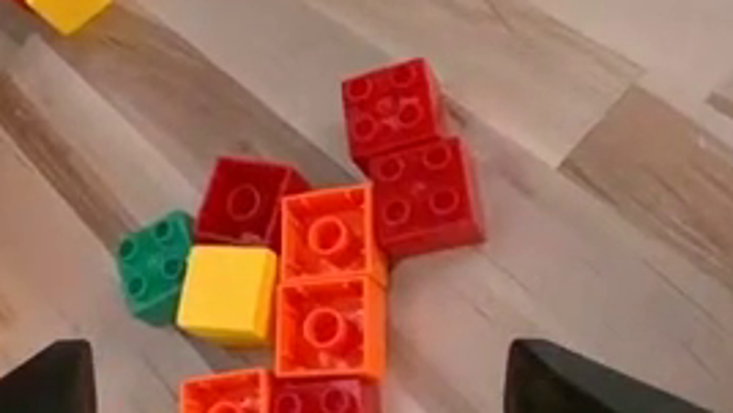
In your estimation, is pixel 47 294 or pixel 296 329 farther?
pixel 47 294

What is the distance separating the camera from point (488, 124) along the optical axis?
322mm

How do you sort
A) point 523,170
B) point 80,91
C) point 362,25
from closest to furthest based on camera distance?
point 523,170
point 362,25
point 80,91

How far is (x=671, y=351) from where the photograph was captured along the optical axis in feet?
0.904

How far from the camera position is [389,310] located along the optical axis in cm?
30.8

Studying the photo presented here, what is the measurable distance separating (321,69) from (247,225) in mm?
76

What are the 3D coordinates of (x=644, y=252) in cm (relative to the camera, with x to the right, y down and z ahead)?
(8.4, 1.4, 28.9)

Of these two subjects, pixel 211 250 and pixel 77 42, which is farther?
pixel 77 42

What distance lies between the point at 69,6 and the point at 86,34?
0.016m

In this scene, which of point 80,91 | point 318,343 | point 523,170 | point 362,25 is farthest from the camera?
point 80,91

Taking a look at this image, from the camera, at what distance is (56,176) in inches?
15.03

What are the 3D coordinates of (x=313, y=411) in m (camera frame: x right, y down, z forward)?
(-0.018, 0.066, 0.284)

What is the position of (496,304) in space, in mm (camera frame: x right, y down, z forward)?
(41, 32, 297)

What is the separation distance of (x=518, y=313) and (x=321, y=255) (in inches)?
2.59

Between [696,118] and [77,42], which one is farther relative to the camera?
[77,42]

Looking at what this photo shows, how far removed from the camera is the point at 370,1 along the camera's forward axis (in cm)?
35.8

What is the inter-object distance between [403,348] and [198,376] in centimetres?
7.8

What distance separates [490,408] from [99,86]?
225 millimetres

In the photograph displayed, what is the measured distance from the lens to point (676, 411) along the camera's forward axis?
0.089m

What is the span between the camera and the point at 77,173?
0.378 metres

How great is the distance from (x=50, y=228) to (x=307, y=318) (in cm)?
14.6

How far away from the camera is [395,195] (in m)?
0.304

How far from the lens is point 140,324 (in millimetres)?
339
